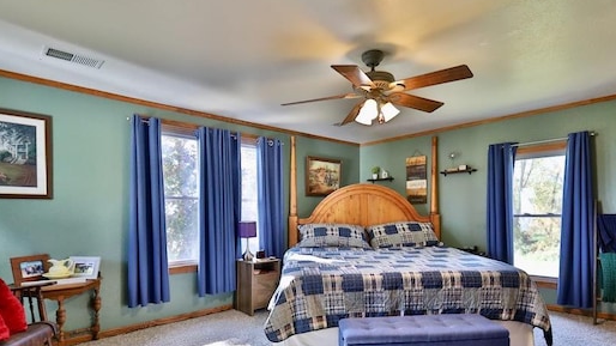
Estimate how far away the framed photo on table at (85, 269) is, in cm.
341.6
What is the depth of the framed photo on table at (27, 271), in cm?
317.6
